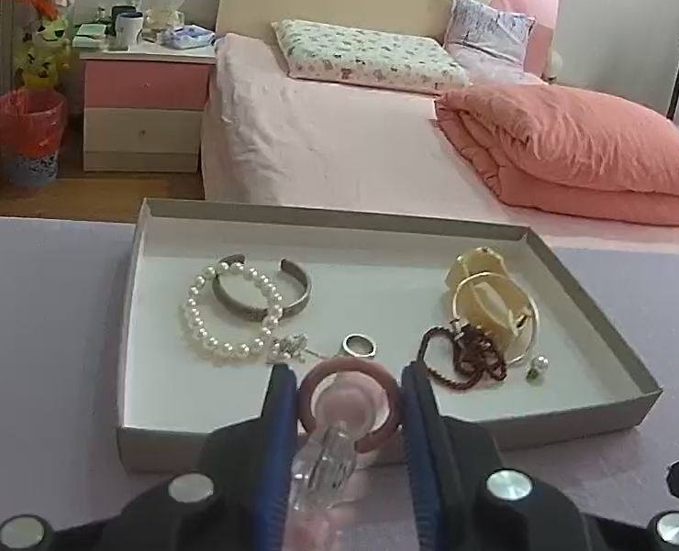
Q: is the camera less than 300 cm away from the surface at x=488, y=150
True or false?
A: True
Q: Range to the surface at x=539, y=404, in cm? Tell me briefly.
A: 34.7 cm from the camera.
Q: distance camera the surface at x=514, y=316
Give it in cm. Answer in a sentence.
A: The surface at x=514, y=316 sits about 38.6 cm away.
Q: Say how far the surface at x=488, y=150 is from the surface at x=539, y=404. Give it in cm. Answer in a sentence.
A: That's roughly 121.9 cm.
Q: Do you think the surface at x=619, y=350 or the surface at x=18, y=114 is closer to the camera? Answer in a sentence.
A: The surface at x=619, y=350 is closer to the camera.
